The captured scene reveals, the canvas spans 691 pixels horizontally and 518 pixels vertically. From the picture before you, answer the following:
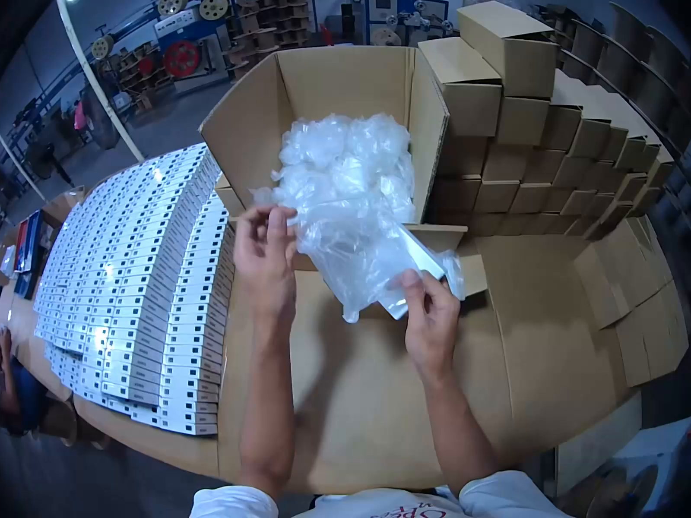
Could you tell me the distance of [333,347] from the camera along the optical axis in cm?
49.6

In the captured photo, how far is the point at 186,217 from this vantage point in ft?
1.765

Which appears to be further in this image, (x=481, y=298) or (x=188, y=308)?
(x=481, y=298)

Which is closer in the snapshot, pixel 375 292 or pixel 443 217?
pixel 375 292

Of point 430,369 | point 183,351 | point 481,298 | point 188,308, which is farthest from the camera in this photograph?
point 481,298

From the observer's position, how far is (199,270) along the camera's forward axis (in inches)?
19.89

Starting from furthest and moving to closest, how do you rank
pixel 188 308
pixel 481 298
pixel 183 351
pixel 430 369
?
pixel 481 298 → pixel 188 308 → pixel 183 351 → pixel 430 369

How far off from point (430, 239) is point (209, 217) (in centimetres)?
49.5

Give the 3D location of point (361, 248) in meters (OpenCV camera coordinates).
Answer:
(0.016, -0.011, 0.273)

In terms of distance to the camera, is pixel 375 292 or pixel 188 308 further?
pixel 188 308

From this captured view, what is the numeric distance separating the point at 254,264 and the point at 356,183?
285 mm

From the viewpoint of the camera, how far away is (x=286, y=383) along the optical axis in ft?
0.999

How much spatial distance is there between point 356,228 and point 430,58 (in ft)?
1.071

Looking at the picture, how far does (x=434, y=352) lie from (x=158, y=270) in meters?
0.498

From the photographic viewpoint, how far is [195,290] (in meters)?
0.482

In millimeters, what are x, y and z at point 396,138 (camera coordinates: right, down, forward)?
(110, -260, 526)

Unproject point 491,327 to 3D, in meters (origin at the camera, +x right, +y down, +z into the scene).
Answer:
(0.319, 0.148, 0.505)

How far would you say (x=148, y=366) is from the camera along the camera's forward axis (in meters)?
0.359

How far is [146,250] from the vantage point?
1.414 ft

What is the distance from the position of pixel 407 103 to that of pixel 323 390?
0.622 m

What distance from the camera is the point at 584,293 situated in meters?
0.536

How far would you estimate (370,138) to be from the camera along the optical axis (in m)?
0.484

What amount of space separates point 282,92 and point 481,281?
553 mm
